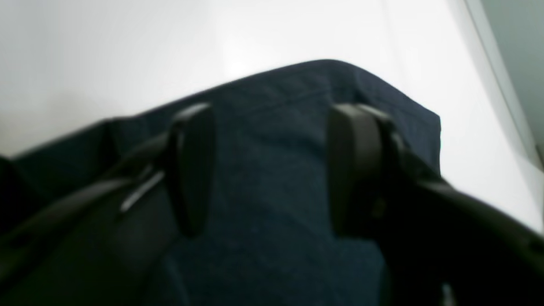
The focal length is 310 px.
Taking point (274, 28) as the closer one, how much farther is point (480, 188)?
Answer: about 21.2 cm
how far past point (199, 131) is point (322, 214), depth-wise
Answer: about 14.6 cm
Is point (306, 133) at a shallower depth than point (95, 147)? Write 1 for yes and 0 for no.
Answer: 0
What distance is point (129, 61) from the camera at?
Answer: about 17.2 cm
